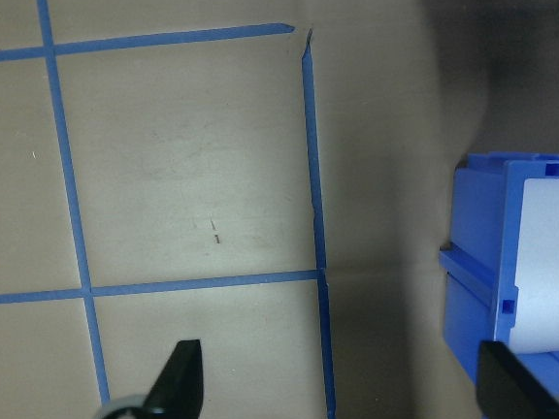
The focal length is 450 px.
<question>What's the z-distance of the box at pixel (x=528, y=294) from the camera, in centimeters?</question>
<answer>It's about 41.9 centimeters away.</answer>
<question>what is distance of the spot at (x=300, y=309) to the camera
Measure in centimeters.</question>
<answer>Around 46.0 centimeters.</answer>
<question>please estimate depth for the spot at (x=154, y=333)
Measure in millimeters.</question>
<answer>I'd say 471 millimeters.</answer>
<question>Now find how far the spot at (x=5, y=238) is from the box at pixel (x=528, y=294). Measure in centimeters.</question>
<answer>About 51.7 centimeters, straight-line.</answer>
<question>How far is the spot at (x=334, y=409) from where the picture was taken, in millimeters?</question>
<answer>Depth: 476 millimeters.</answer>
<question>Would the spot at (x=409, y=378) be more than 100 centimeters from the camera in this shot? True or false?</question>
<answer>False</answer>
